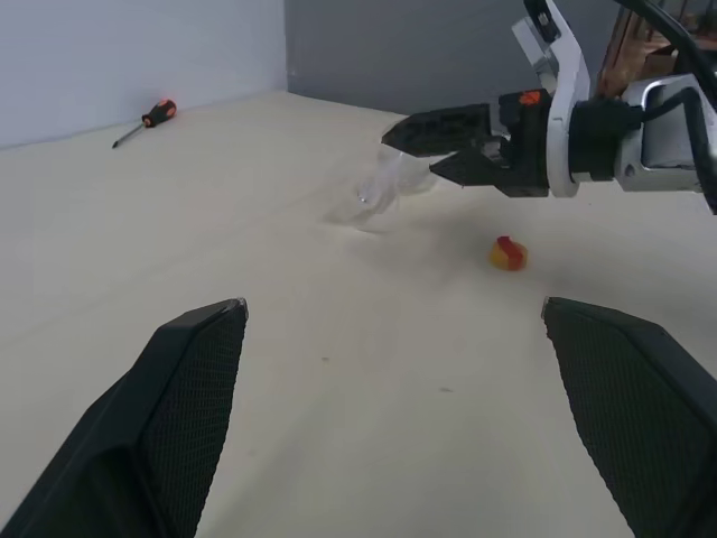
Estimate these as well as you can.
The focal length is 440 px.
- camera range to the surface at (457, 296): 31.1 centimetres
- the surface at (327, 256) depth (from camera): 35.4 centimetres
- measured depth of the surface at (224, 405): 8.7 centimetres
- farther target (the surface at (400, 278), the surface at (233, 315)): the surface at (400, 278)
- the surface at (524, 165) distance from viewpoint: 27.4 centimetres
